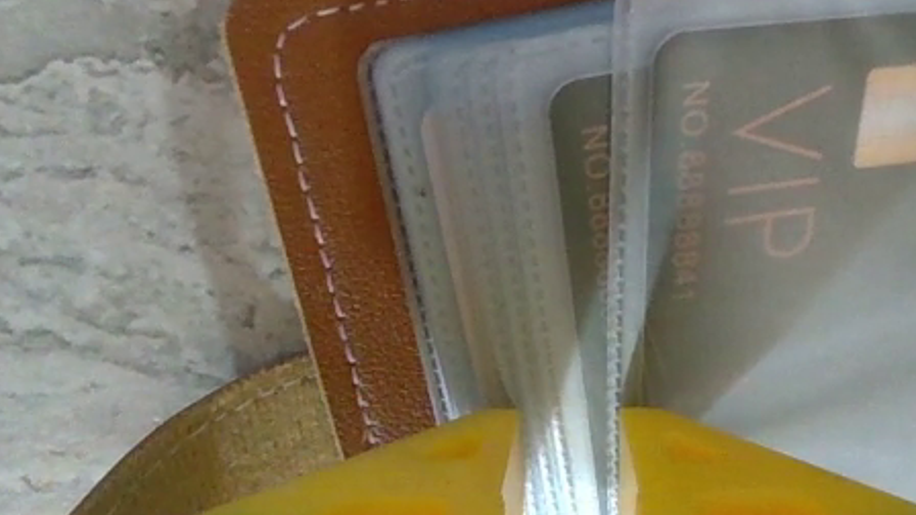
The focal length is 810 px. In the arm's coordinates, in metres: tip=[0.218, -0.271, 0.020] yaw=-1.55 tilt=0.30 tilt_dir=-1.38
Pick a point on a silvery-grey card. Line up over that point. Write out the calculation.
Silvery-grey card: pixel (812, 254)
Going straight down, the gripper lands at: (569, 452)
Gap right in the image ≈ 0.026 m
Gap up in the image ≈ 0.023 m
Image right, in the arm's axes = (cos(yaw), sin(yaw)) = (cos(-1.55), sin(-1.55)) = (0.021, -1.000)
Image up, in the arm's axes = (-sin(yaw), cos(yaw)) = (1.000, 0.021)
Move = gap right × image right + gap up × image up = 0.026 × (0.021, -1.000) + 0.023 × (1.000, 0.021) = (0.024, -0.026) m
New position = tip + move = (0.218, -0.271) + (0.024, -0.026) = (0.242, -0.297) m
Length of the move = √(0.024² + (-0.026)²) = 0.035 m
Lined up already (within 0.02 m)? 0.035 ≥ 0.02, so no
